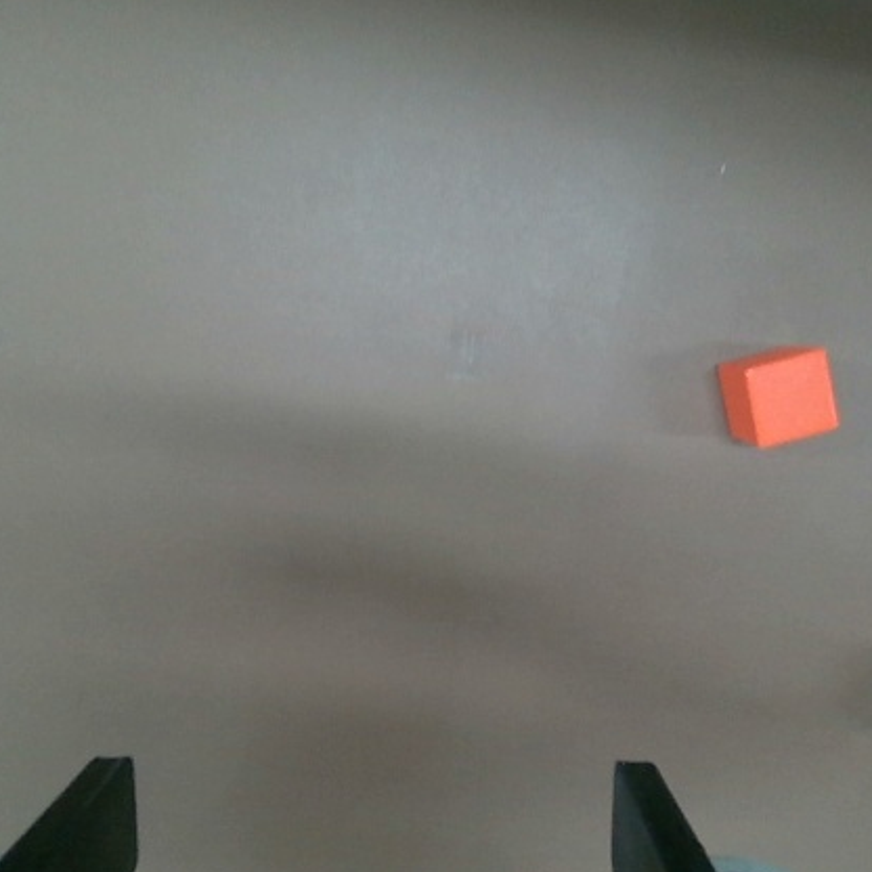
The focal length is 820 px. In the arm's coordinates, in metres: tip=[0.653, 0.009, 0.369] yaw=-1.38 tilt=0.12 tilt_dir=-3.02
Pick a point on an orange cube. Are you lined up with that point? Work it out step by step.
Orange cube: at (780, 397)
Going straight down, the gripper lands at: (416, 448)
Error right in the picture ≈ 0.217 m
Error up in the picture ≈ 0.037 m
Picture right, in the arm's axes = (cos(yaw), sin(yaw)) = (cos(-1.38), sin(-1.38)) = (0.190, -0.982)
Picture up, in the arm's axes = (-sin(yaw), cos(yaw)) = (0.982, 0.190)
Move = error right · picture right + error up · picture up = 0.217 · (0.190, -0.982) + 0.037 · (0.982, 0.190) = (0.078, -0.206) m
Target = tip + move = (0.653, 0.009) + (0.078, -0.206) = (0.731, -0.197) m
Distance to move = √(0.078² + (-0.206)²) = 0.220 m
Lined up (within 0.02 m)? 0.220 ≥ 0.02, so no
